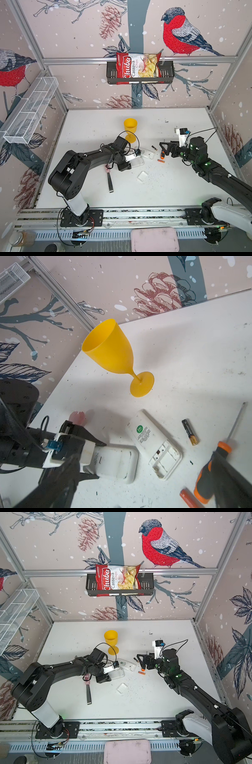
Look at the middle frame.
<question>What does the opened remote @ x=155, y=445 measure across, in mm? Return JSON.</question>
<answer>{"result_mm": 53}</answer>
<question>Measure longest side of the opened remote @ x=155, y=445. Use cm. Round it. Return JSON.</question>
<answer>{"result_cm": 12}</answer>
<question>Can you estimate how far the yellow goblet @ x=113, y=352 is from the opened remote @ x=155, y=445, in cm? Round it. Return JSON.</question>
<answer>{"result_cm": 18}</answer>
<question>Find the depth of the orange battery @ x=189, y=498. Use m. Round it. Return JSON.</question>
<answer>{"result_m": 0.20}</answer>
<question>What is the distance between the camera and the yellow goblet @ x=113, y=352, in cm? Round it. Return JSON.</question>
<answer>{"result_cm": 26}</answer>
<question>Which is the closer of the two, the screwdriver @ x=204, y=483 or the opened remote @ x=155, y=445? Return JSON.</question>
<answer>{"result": "screwdriver"}</answer>
